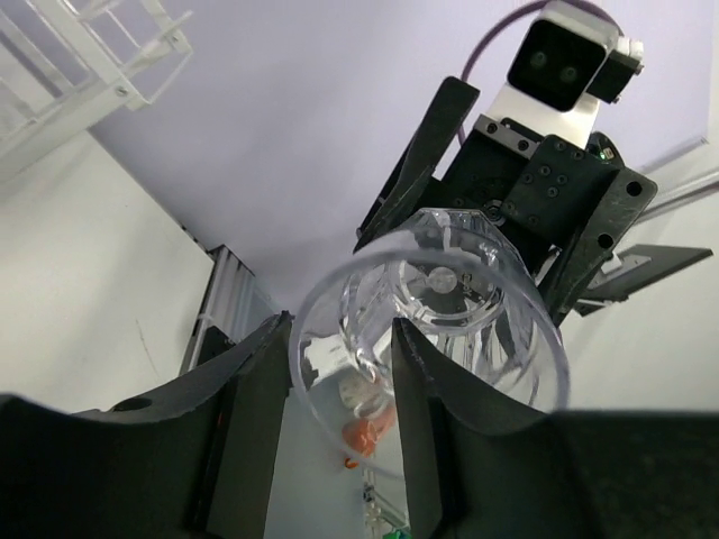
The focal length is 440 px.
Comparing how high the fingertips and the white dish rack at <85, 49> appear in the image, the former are lower.
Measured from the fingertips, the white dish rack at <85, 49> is 277 mm away.
